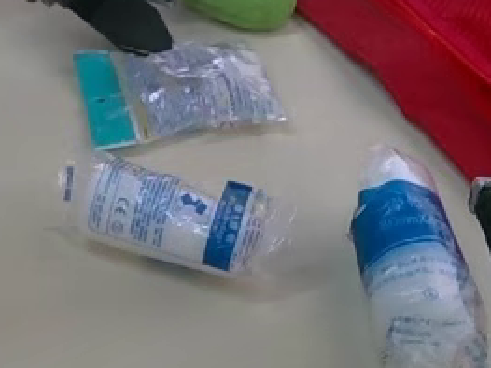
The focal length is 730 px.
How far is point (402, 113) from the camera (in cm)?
35.5
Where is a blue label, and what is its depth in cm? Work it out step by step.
Position in the image: (232, 208)
Edge pixels: (214, 268), (239, 184)
Size in the image = sqrt((239 - 214)^2 + (268 - 184)^2) = 88 px
Physical size: about 3.4 cm
Depth = focal length * physical size / size in the image = 730 * 3.4 / 88 = 28.2 cm
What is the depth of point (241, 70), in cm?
37.3
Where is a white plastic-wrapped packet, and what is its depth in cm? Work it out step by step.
Position in the image: (133, 208)
Edge pixels: (163, 260), (180, 180)
Size in the image = sqrt((180 - 163)^2 + (260 - 180)^2) = 82 px
Physical size: about 3.0 cm
Depth = focal length * physical size / size in the image = 730 * 3.0 / 82 = 26.7 cm
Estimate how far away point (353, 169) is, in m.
0.33
